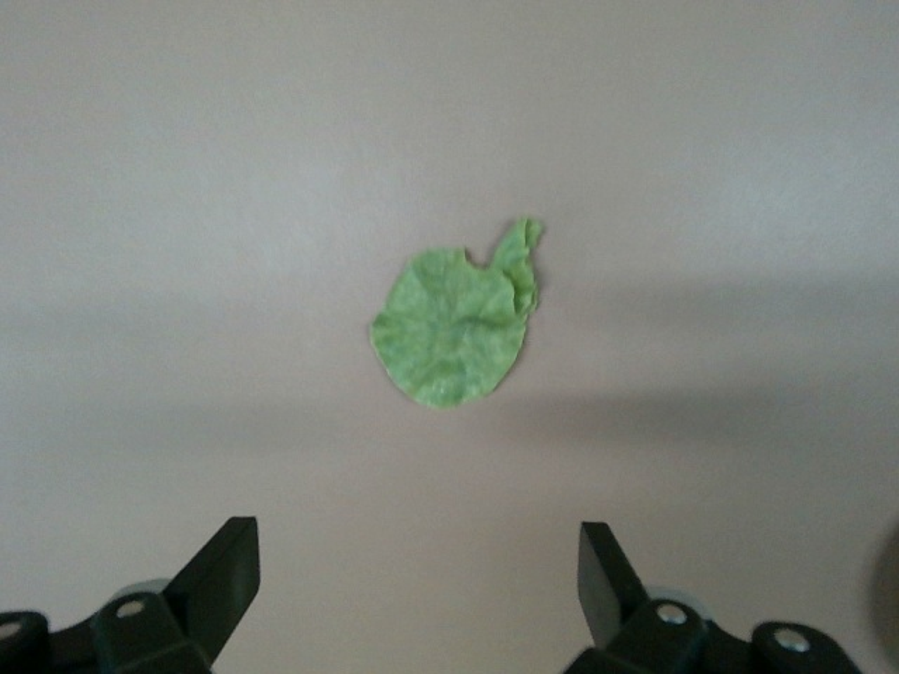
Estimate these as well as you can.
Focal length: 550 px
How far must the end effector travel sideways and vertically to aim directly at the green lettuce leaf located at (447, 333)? right: 0.5 centimeters, up: 4.9 centimeters
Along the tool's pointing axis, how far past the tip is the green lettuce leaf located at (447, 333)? 23.5 centimeters
